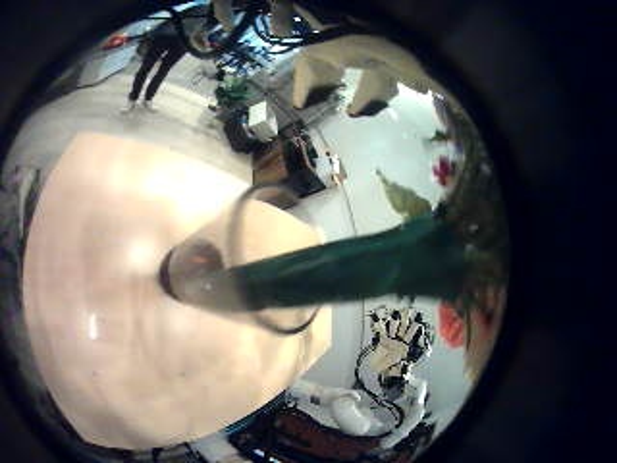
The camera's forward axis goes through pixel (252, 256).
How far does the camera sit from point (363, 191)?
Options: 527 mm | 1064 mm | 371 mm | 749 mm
1064 mm

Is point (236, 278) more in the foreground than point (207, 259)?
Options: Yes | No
Yes

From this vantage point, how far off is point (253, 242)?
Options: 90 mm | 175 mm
175 mm

